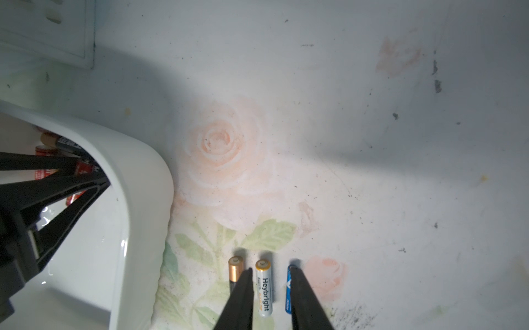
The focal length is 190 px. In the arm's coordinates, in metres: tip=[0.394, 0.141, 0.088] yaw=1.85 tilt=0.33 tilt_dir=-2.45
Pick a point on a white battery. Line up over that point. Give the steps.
White battery: at (263, 273)
Going straight down, the gripper lands at: (278, 214)
Error right in the picture ≈ -0.012 m
Error up in the picture ≈ -0.048 m
Picture right, in the arm's axes = (cos(yaw), sin(yaw)) = (cos(1.85), sin(1.85)) = (-0.276, 0.961)
Picture up, in the arm's axes = (-sin(yaw), cos(yaw)) = (-0.961, -0.276)
Move = error right × picture right + error up × picture up = -0.012 × (-0.276, 0.961) + (-0.048) × (-0.961, -0.276) = (0.049, 0.002) m
Goal = tip + move = (0.394, 0.141) + (0.049, 0.002) = (0.443, 0.143) m
Length of the move = √(0.049² + 0.002²) = 0.049 m
Lined up already (within 0.02 m)? 0.049 ≥ 0.02, so no
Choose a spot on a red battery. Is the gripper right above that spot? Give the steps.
Red battery: at (50, 150)
Going straight down, the gripper lands at: (278, 214)
Error right in the picture ≈ -0.206 m
Error up in the picture ≈ 0.054 m
Picture right, in the arm's axes = (cos(yaw), sin(yaw)) = (cos(1.85), sin(1.85)) = (-0.276, 0.961)
Picture up, in the arm's axes = (-sin(yaw), cos(yaw)) = (-0.961, -0.276)
Move = error right × picture right + error up × picture up = -0.206 × (-0.276, 0.961) + 0.054 × (-0.961, -0.276) = (0.005, -0.213) m
Goal = tip + move = (0.394, 0.141) + (0.005, -0.213) = (0.399, -0.072) m
Length of the move = √(0.005² + (-0.213)²) = 0.213 m
Lined up (within 0.02 m)? 0.213 ≥ 0.02, so no
